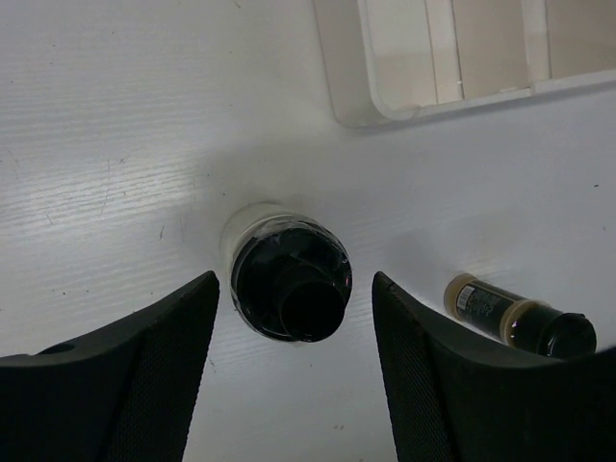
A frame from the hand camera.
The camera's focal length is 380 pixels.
Find a black cap and give the pixel. Don't guess: give "NOT_FOUND" if it isn't shown. -> (289,278)
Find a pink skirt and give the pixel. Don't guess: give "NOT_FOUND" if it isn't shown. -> NOT_FOUND
